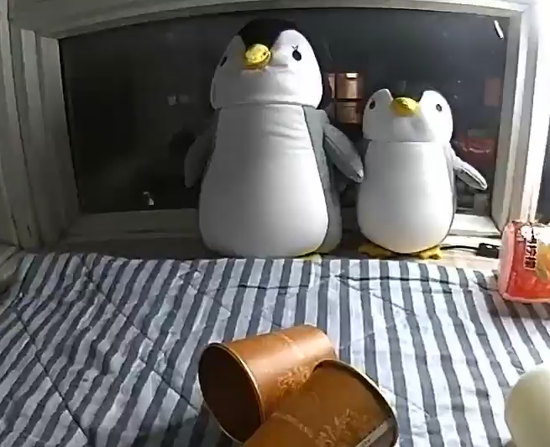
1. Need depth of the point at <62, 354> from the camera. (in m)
0.464 metres.
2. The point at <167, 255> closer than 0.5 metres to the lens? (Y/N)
N.
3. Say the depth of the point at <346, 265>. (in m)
0.579 metres.
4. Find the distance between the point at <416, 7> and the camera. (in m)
0.614 metres.
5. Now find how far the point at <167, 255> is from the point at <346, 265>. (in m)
0.238 metres.
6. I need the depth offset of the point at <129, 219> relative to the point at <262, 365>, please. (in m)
0.460 metres.
